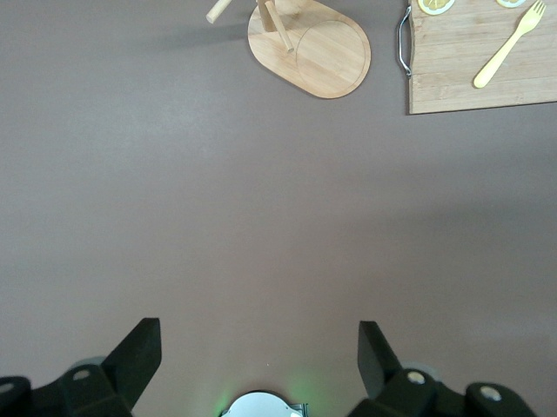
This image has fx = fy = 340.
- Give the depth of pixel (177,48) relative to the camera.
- ~58.8 centimeters
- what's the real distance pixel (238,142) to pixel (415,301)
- ~47.2 centimeters
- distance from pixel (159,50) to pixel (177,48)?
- ~3.3 centimeters
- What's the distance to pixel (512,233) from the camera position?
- ~64.9 centimeters
